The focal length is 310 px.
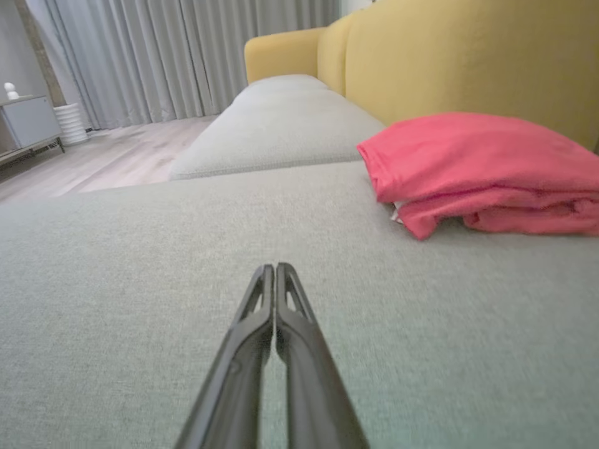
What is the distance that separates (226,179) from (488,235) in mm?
323

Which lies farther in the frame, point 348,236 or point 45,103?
point 45,103

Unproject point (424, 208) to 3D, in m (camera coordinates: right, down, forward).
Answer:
(0.104, -0.013, 0.269)

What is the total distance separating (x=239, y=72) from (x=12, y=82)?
2144 millimetres

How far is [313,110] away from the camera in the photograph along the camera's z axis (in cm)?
95.4

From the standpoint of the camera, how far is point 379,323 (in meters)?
0.198

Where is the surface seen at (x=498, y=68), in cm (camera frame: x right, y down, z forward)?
(32.9, -25.7, 54.8)

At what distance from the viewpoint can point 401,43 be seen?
0.796m

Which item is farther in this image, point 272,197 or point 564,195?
point 272,197

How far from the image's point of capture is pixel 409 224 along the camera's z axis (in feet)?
0.882

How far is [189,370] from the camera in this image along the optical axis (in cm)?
17.6

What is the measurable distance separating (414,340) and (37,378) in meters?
0.243

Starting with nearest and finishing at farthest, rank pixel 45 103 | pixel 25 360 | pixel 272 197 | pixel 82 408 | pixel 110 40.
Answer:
pixel 82 408 < pixel 25 360 < pixel 272 197 < pixel 45 103 < pixel 110 40

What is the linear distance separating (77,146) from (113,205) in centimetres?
321.8

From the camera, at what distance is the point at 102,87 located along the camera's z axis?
344.8 cm

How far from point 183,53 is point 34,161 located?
74.05 inches

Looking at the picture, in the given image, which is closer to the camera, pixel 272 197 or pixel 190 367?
pixel 190 367

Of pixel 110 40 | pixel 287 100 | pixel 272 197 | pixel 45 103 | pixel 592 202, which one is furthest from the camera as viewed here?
pixel 110 40

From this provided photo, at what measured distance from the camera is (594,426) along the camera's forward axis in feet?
0.477

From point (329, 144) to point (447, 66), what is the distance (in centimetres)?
24.8

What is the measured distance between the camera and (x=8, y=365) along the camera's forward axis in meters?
0.183

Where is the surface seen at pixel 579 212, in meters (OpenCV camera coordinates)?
(0.227, -0.009, 0.263)

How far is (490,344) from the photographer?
185 millimetres
